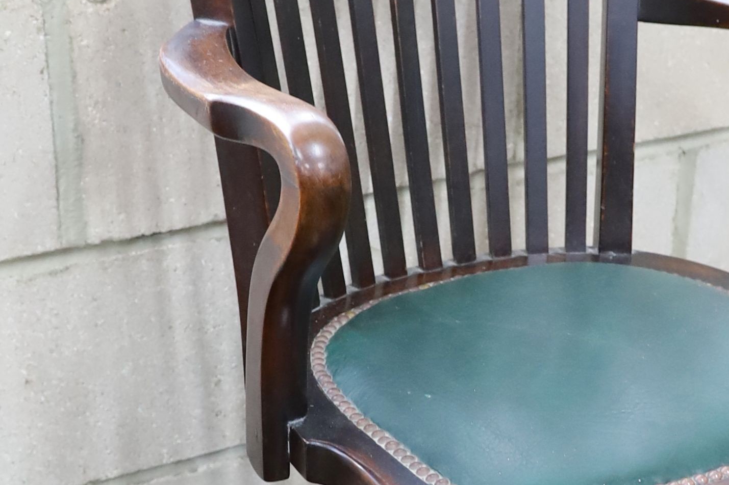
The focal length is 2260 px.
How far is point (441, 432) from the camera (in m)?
1.524
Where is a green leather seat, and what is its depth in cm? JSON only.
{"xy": [587, 386], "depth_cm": 157.9}
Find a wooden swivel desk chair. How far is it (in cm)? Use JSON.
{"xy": [501, 335], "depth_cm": 165.5}
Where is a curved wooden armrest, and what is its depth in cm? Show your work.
Pixel: (288, 229)
Edges: (224, 24), (288, 470)
Size in pixels = sqrt((288 - 224)^2 + (470 - 24)^2) = 451 px
Physical size ≈ 29.3 cm
Distance from the camera = focal length * physical size / size in pixels = 2260 * 29.3 / 451 = 146.8 cm
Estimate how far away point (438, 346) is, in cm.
163.9
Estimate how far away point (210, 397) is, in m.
1.943
